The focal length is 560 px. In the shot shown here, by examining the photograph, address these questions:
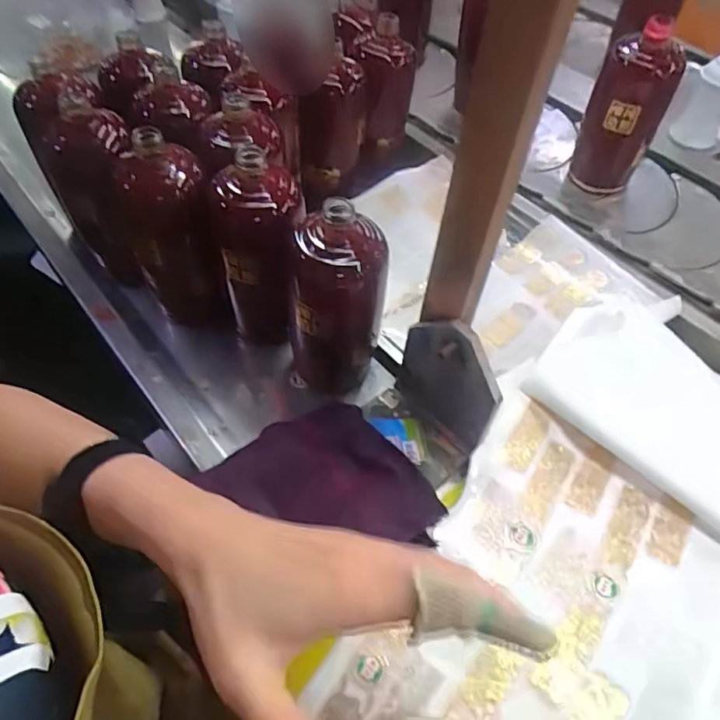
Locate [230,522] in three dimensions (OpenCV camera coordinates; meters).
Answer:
(-0.067, 0.084, 0.287)

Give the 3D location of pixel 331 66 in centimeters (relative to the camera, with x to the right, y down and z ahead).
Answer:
(-3.0, -31.5, 59.7)

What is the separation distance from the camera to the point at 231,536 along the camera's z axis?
27.8 cm

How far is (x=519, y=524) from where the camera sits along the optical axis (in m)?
0.456

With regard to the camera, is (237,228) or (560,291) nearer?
(237,228)

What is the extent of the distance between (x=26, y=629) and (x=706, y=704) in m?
0.426

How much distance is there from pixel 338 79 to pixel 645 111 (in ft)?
1.117

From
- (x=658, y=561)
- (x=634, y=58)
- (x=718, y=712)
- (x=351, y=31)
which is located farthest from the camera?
(x=351, y=31)

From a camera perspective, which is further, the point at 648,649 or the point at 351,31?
the point at 351,31

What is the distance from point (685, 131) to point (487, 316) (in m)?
0.409

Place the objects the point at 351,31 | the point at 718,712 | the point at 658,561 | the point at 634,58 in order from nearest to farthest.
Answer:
the point at 718,712 → the point at 658,561 → the point at 634,58 → the point at 351,31

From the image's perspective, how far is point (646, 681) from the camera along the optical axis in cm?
38.9

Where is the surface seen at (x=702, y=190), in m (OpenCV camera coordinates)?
(0.423, -0.209, 0.686)

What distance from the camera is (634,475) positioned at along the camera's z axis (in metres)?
0.482

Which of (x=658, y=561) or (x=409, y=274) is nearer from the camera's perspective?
(x=658, y=561)

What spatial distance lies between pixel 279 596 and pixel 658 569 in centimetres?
32.9

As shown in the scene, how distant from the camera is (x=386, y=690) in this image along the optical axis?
379 mm

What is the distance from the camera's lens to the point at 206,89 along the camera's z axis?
1.865ft

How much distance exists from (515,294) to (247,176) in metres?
0.328

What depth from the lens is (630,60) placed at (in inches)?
23.32

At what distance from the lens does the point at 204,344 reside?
0.584 metres

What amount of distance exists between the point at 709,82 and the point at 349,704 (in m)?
0.801

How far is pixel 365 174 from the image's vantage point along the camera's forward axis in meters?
0.834
